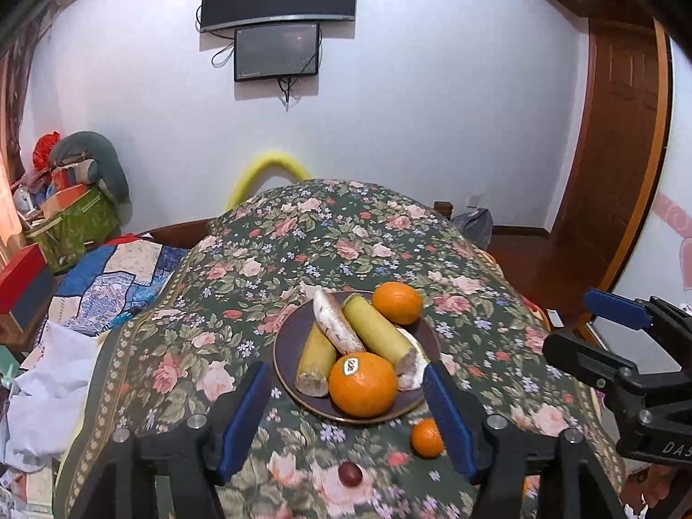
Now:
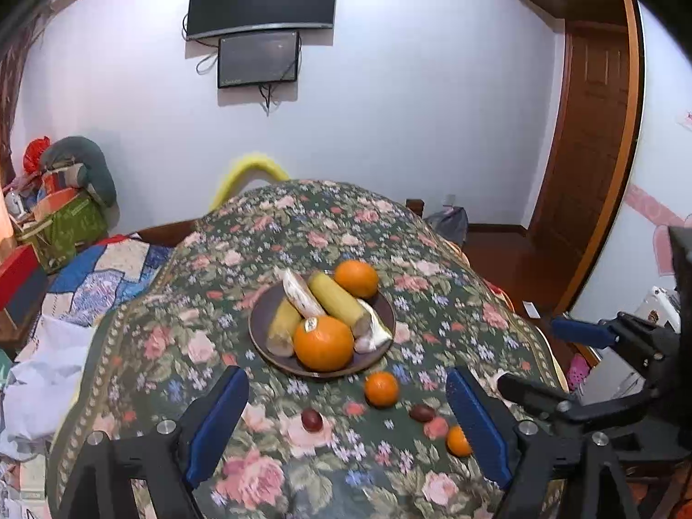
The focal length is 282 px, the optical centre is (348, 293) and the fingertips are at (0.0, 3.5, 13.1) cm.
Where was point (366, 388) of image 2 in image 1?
[412, 437]
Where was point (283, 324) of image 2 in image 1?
[316, 361]
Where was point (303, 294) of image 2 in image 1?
[337, 323]
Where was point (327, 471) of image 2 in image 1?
out of view
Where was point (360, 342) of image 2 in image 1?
[403, 379]
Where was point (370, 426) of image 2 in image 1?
[414, 478]
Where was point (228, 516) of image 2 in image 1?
out of view
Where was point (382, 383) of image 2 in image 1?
[430, 433]
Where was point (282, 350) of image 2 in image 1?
[314, 390]
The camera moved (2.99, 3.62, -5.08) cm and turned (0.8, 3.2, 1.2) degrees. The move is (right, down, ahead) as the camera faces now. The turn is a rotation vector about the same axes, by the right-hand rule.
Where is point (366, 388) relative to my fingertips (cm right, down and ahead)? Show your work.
Same point in image 1: (412, 437)
Lens distortion: too large to triangulate
Estimated depth ≈ 28.1 cm
Right of the camera ≈ 1.9 cm
Down from the camera ≈ 9.9 cm
Offset = (right, down, depth) - fingertips = (1.9, 9.9, 28.1) - (0.0, 3.5, 13.1) = (1.9, 6.4, 15.0) cm
Would the fingertips close on that exact spot? no
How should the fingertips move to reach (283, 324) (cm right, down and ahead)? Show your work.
Same point in image 1: (316, 361)
Lens distortion: small
With the camera's turn undone = (316, 361) rotated by (-0.8, -3.2, -1.2) degrees = (301, 367)
Disparity in y = 367 - 324 = 43 px
Pixels from centre = 367 - 293 = 74 px
Depth = (focal length · move down - pixels from centre · move ahead) / disparity = (282 · 3.62 - 74 · (-5.08)) / 43 = (1020.84 - (-375.92)) / 43 = 1396.76 / 43 = 32.5 cm
Right of the camera ≈ -7.7 cm
Down from the camera ≈ 3.6 cm
Offset = (right, down, depth) - fingertips = (-7.7, 3.6, 32.5) - (0.0, 3.5, 13.1) = (-7.7, 0.1, 19.4) cm
Would the fingertips close on that exact spot? no
